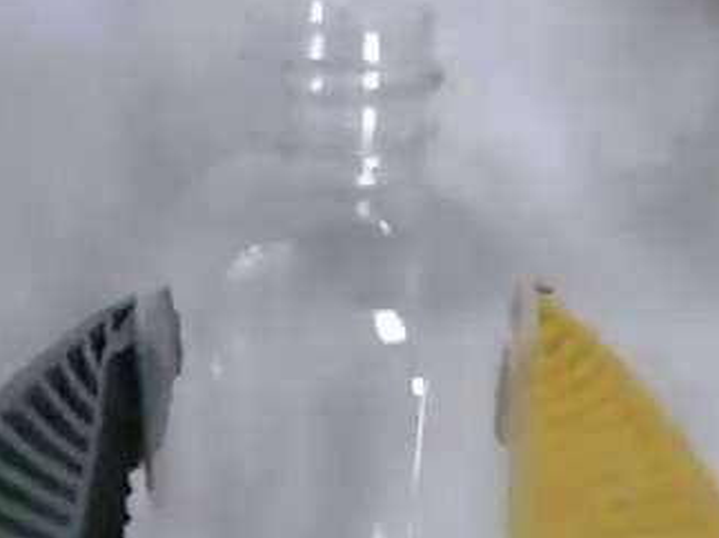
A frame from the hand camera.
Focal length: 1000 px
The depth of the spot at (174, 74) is 12.5 centimetres.
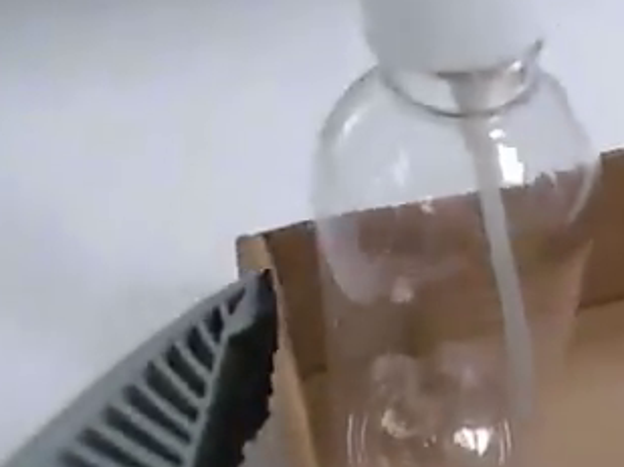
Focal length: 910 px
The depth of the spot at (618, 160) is 18.5 centimetres.
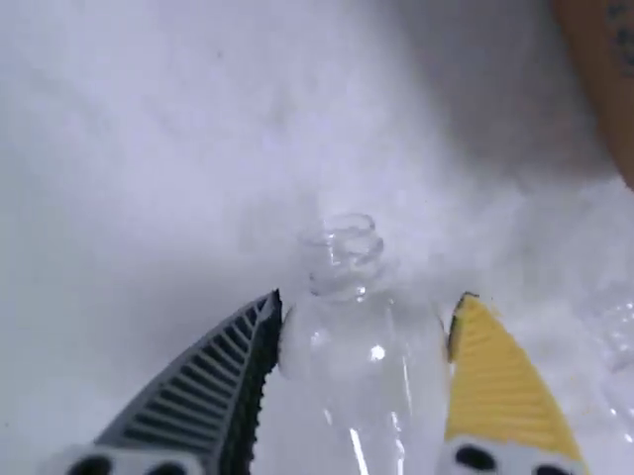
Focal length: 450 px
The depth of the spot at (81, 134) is 11.6 centimetres.
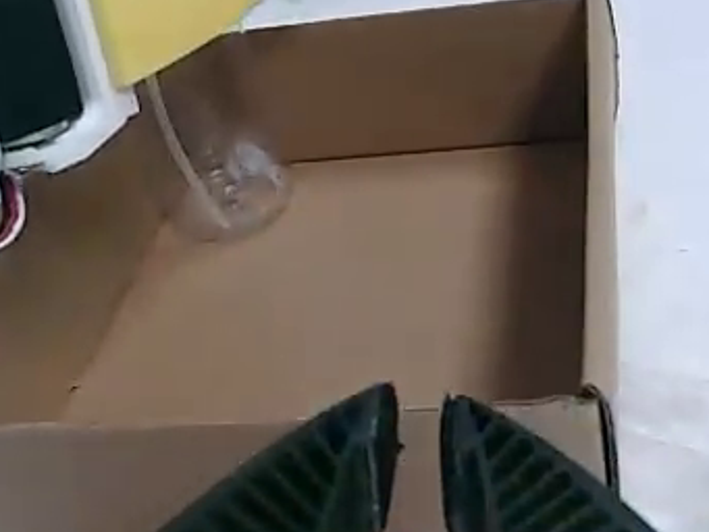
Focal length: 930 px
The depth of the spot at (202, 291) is 29.8 centimetres.
